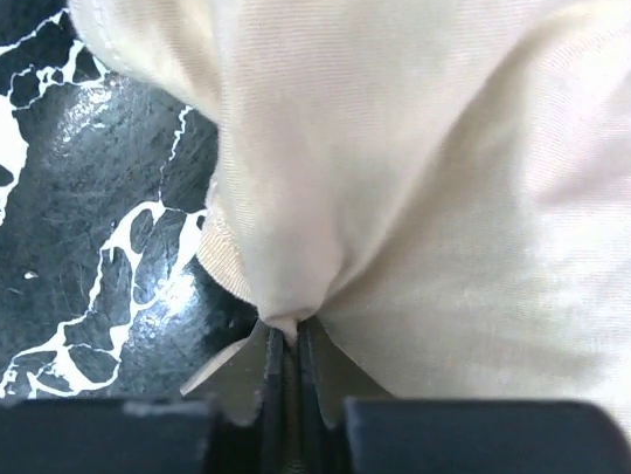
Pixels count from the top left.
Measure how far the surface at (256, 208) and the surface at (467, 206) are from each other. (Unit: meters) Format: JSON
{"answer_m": 0.056}
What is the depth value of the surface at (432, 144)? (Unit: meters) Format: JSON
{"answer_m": 0.111}
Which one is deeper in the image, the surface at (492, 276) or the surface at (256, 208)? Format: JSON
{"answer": "surface at (492, 276)"}
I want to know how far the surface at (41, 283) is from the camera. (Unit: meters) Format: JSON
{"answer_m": 0.139}
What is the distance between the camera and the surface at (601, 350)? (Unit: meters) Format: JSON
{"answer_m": 0.125}
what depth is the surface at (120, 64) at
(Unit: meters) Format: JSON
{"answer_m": 0.104}
